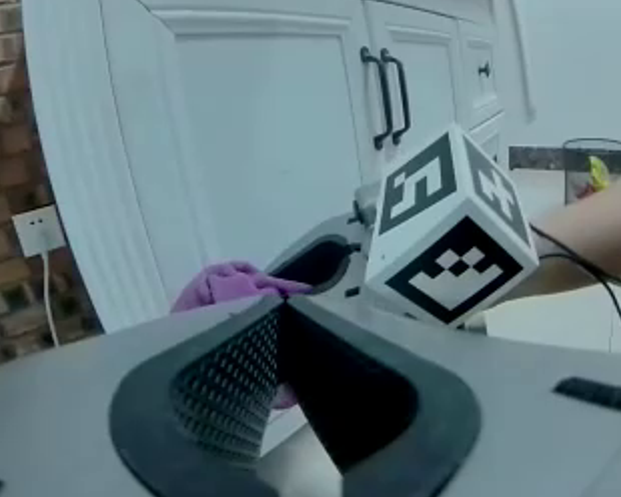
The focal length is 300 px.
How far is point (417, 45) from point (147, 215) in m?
0.432

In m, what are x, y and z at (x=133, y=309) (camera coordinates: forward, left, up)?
(0.209, 0.128, -0.051)

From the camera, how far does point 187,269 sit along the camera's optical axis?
230 millimetres

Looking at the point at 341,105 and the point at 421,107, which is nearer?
the point at 341,105

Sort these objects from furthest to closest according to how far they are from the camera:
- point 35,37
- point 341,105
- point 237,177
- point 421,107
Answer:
point 421,107 → point 341,105 → point 237,177 → point 35,37

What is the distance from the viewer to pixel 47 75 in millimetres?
122

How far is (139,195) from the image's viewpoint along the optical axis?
0.618 ft

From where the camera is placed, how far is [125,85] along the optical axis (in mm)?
156

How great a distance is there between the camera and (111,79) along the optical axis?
0.488 feet

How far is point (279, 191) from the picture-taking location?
0.897 feet

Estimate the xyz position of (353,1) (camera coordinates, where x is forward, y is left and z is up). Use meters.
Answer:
(0.265, -0.056, 0.273)

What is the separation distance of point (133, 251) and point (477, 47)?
0.740m

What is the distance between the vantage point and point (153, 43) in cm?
15.7

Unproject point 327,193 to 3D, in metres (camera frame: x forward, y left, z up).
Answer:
(0.317, -0.018, 0.057)

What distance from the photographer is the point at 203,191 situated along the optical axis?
8.75 inches

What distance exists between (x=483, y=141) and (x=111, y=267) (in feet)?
2.365

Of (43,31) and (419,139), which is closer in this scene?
(43,31)

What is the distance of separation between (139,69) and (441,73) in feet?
1.563

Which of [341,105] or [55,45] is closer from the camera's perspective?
[55,45]

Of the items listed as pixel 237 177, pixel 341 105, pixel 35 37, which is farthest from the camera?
pixel 341 105

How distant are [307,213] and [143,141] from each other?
0.172m

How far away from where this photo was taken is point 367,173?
13.80 inches

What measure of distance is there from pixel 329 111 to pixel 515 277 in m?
0.230
